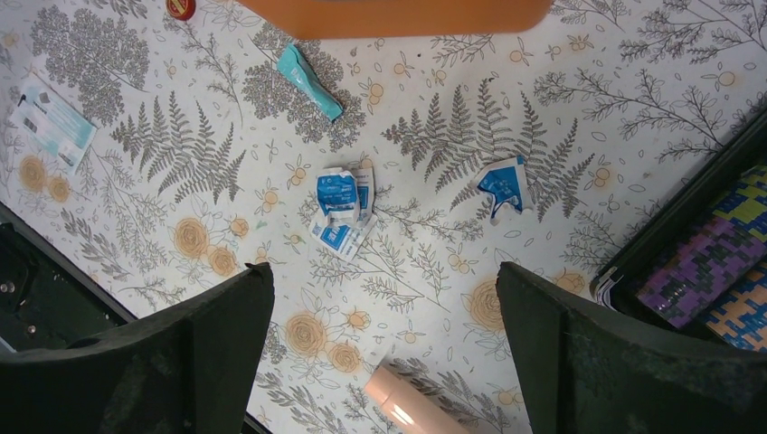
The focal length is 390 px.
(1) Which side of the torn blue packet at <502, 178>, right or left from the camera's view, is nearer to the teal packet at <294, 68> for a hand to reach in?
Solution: left
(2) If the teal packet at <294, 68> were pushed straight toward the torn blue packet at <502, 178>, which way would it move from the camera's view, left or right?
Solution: right
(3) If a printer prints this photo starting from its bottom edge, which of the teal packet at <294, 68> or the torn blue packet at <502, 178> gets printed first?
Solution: the torn blue packet
